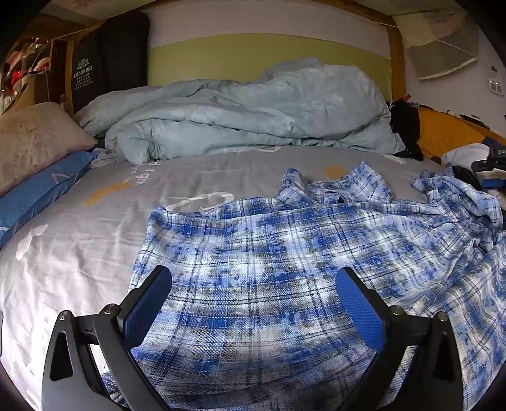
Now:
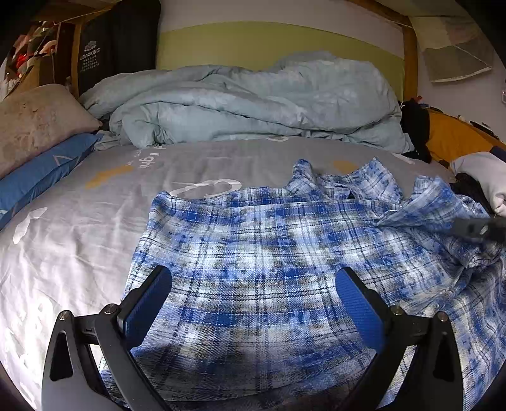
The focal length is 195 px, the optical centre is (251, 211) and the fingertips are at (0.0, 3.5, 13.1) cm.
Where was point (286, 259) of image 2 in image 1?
[277, 265]
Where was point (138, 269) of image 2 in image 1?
[138, 279]
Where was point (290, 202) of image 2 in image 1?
[280, 210]
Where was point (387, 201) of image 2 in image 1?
[377, 202]
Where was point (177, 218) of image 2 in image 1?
[173, 232]
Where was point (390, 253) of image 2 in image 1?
[380, 253]
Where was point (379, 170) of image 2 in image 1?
[367, 173]
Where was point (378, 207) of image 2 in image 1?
[369, 208]
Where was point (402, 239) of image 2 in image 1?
[392, 238]
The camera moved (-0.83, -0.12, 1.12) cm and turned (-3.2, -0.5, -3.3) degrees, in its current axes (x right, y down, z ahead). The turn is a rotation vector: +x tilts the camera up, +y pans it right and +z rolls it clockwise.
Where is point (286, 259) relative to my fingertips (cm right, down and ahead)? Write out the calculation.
Same point in image 1: (277, 265)
Lens distortion: too large to triangulate
Depth by eye ≈ 16.7 cm
Right of the camera = (x - centre x) * depth / focal length = (286 - 251) * 16.7 / 195 = 3.0 cm
Down from the camera = (y - centre y) * depth / focal length = (259 - 211) * 16.7 / 195 = 4.1 cm
From the fingertips = (right, down, depth) - fingertips = (3.0, 4.1, 16.7) - (0.0, 3.5, 13.1) = (3.0, 0.6, 3.6) cm
Would closing now pinch that exact spot? no
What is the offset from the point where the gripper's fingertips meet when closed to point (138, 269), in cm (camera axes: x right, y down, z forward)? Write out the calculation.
Same point in image 1: (138, 279)
Lens distortion: too large to triangulate
Depth by eye ≈ 13.7 cm
Right of the camera ≈ -9.4 cm
Down from the camera ≈ 4.8 cm
From the fingertips = (right, down, depth) - fingertips = (-9.4, 4.8, 13.7) - (0.0, 3.5, 13.1) = (-9.4, 1.3, 0.6) cm
Would closing now pinch that exact spot? no
